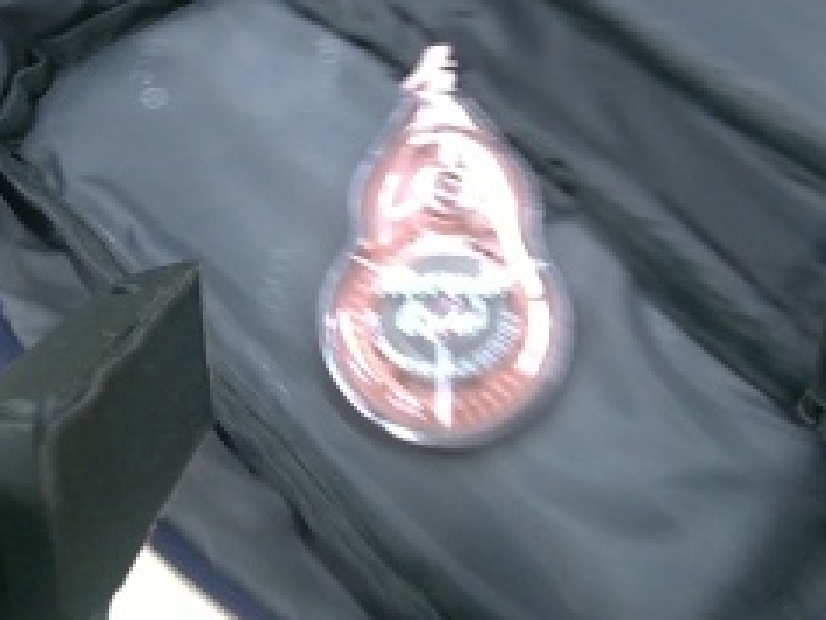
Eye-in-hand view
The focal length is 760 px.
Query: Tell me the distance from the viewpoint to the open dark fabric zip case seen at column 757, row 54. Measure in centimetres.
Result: 16.0 centimetres.
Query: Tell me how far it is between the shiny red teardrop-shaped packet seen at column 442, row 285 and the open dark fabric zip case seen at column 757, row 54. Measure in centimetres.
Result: 8.4 centimetres.
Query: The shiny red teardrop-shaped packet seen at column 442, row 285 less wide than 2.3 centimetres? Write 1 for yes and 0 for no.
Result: 0
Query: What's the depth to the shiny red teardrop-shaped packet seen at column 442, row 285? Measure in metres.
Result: 0.173 metres.
